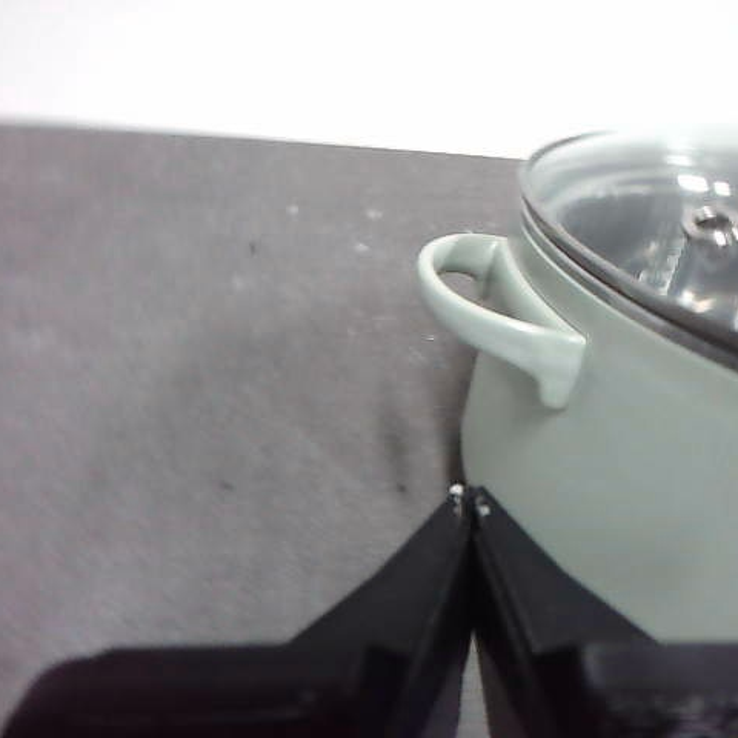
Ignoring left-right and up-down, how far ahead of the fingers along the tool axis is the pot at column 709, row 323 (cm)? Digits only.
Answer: 5.8
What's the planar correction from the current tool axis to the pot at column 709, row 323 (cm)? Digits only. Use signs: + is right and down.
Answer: (5.7, -2.2)
